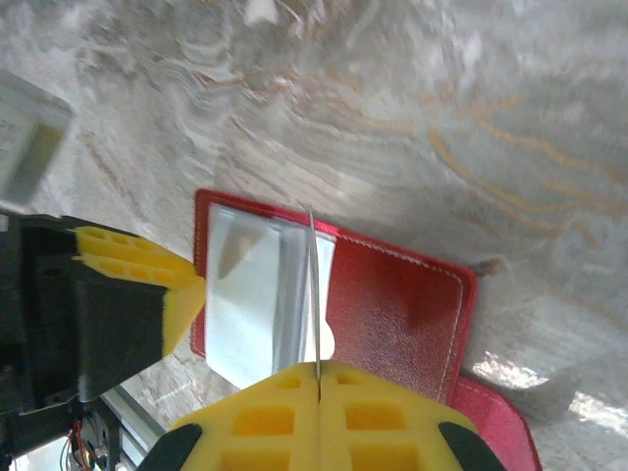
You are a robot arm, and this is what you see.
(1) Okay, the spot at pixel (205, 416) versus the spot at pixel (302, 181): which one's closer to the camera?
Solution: Looks like the spot at pixel (205, 416).
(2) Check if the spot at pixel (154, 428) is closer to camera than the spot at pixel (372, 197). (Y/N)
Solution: N
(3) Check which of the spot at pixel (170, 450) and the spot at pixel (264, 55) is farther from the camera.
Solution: The farther one is the spot at pixel (264, 55).
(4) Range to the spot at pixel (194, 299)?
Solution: It's roughly 19.0 cm from the lens.
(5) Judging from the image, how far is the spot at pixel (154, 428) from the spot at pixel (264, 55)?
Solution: Best guess: 30.0 cm.
